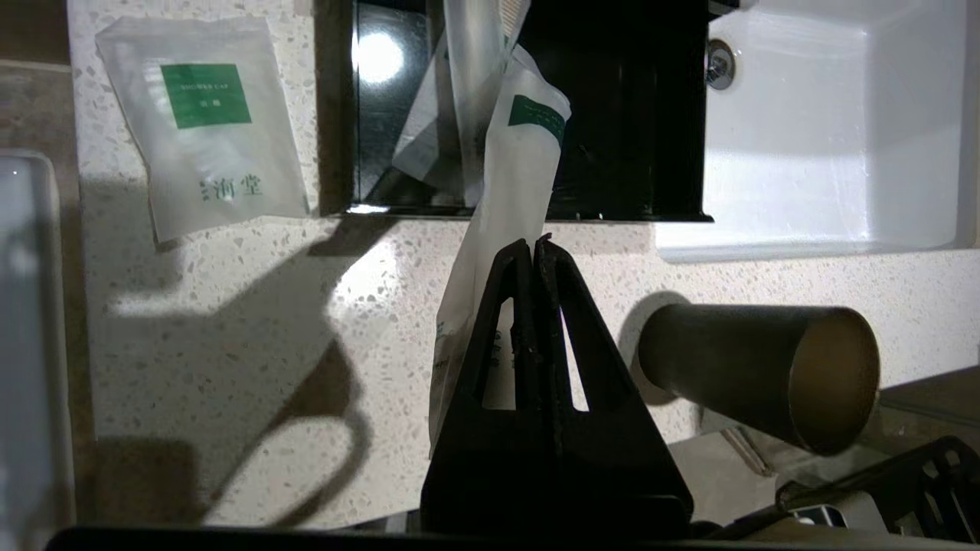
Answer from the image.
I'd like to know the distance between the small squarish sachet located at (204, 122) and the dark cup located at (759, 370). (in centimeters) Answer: About 28.9 centimeters.
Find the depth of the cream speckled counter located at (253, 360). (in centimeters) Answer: About 24.1 centimeters.
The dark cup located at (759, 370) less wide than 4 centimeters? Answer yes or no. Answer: No.
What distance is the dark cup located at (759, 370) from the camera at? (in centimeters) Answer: About 25.7 centimeters.
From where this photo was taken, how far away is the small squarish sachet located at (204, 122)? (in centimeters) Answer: About 21.3 centimeters.
